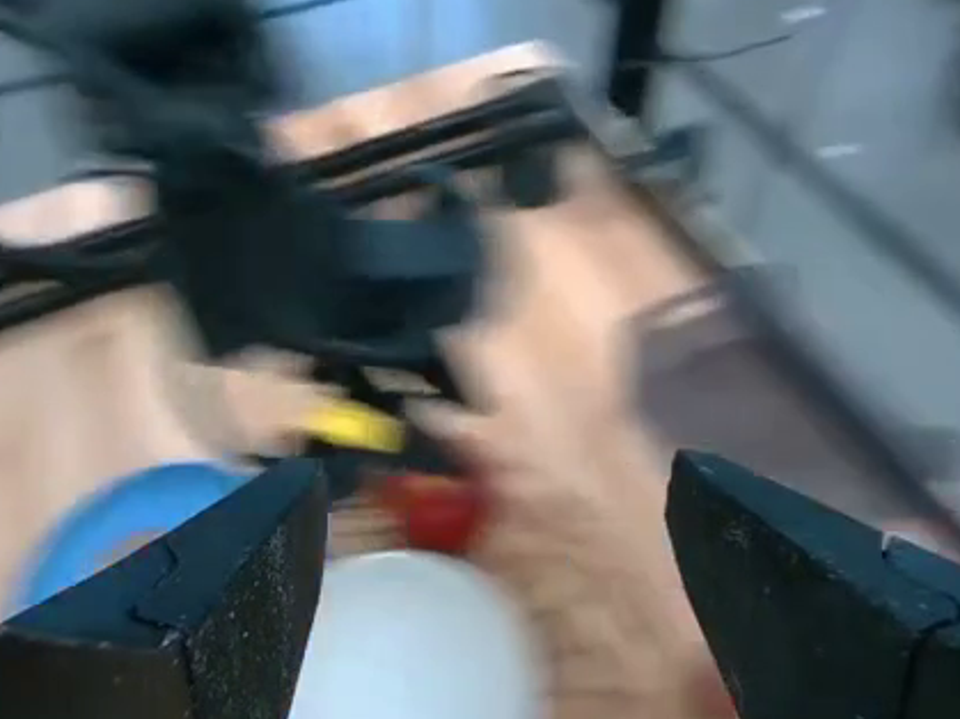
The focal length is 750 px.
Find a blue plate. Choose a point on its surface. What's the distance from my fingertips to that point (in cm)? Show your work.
Where the fingertips would meet: at (507, 470), depth ≈ 10.9 cm
Blue plate: at (163, 495), depth ≈ 52.9 cm
Ahead = object depth − fingertip depth = 52.9 − 10.9 = 42.0 cm
Right of the fingertips ≈ -20.4 cm
Down from the fingertips ≈ 9.0 cm
Straight-line distance = √(ahead² + right² + down²) = √(42.0² + (-20.4)² + 9.0²) = 47.6 cm
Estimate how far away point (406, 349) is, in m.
0.32
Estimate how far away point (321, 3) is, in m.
2.73
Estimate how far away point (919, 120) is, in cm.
213.0
